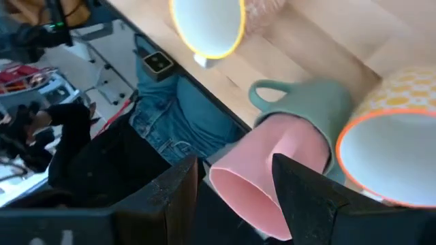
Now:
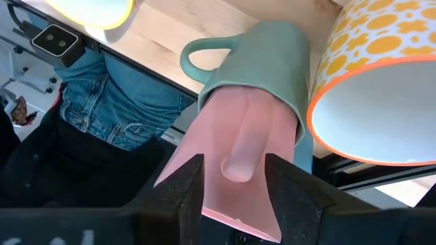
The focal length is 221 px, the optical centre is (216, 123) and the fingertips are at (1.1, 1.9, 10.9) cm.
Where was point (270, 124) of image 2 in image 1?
[305, 145]
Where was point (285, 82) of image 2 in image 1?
[325, 119]
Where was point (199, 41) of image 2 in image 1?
[266, 80]
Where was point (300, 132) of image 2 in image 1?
[330, 163]
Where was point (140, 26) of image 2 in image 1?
[222, 65]
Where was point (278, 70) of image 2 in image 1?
[320, 109]
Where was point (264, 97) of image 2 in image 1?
[306, 126]
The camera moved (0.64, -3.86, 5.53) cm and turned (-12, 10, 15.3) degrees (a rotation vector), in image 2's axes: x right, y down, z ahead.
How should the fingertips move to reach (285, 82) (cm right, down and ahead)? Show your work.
Match in image 1: (325, 119)
Lens distortion: small
With the camera's turn undone = (325, 119) rotated by (12, -10, -15.3) degrees = (273, 51)
Parallax in y = 51 - 82 = -31 px
Pixels from centre = 51 - 123 = -72 px
Depth = (focal length * move down - pixels from centre * move ahead) / parallax = (221 * (-3.86) - (-72) * 5.53) / (-31) = (-853.06 - (-398.16)) / (-31) = -454.9 / (-31) = 14.7 cm
Right of the camera = (x - centre x) * depth / focal length = (285 - 216) * 14.7 / 221 = 4.6 cm
Down from the camera = (y - centre y) * depth / focal length = (82 - 123) * 14.7 / 221 = -2.7 cm
From the fingertips = (right, down, depth) - fingertips = (4.6, -2.7, 14.7) - (1.1, 1.9, 10.9) = (3.5, -4.6, 3.8) cm
Between the fingers? no
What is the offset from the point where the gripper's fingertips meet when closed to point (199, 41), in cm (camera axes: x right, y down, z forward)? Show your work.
Match in image 1: (266, 80)
Lens distortion: small
With the camera's turn undone = (266, 80) rotated by (12, -10, -15.3) degrees = (209, 24)
Parallax in y = 24 - 41 = -17 px
Pixels from centre = 24 - 123 = -99 px
Depth = (focal length * move down - pixels from centre * move ahead) / parallax = (221 * (-3.86) - (-99) * 5.53) / (-17) = (-853.06 - (-547.47)) / (-17) = -305.59 / (-17) = 18.0 cm
Right of the camera = (x - centre x) * depth / focal length = (199 - 216) * 18.0 / 221 = -1.4 cm
Down from the camera = (y - centre y) * depth / focal length = (41 - 123) * 18.0 / 221 = -6.7 cm
From the fingertips = (right, down, depth) - fingertips = (-1.4, -6.7, 18.0) - (1.1, 1.9, 10.9) = (-2.5, -8.6, 7.1) cm
Between the fingers? no
